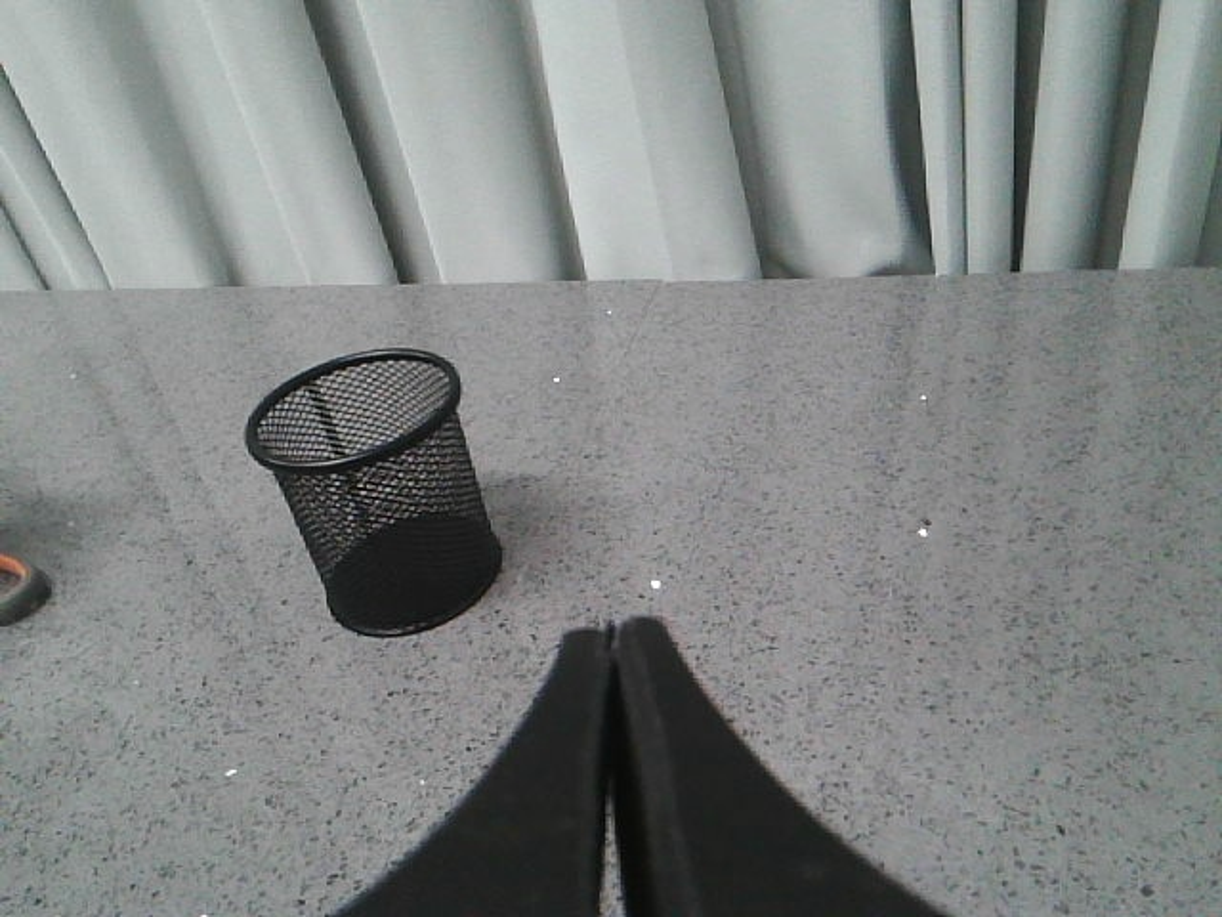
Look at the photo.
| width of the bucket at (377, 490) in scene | 7.5 centimetres |
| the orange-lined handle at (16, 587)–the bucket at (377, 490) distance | 23.5 centimetres |
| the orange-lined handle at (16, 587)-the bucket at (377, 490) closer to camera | The bucket |
